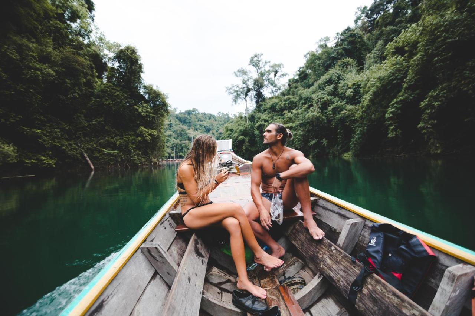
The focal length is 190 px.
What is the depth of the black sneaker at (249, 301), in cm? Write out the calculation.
Edges: (232, 292), (267, 309)
True size across the view: about 25.5 cm
Size in pixels = sqrt((267 - 232)^2 + (309 - 292)^2) = 39 px
Depth = focal length * true size / size in pixels = 190 * 25.5 / 39 = 124.2 cm
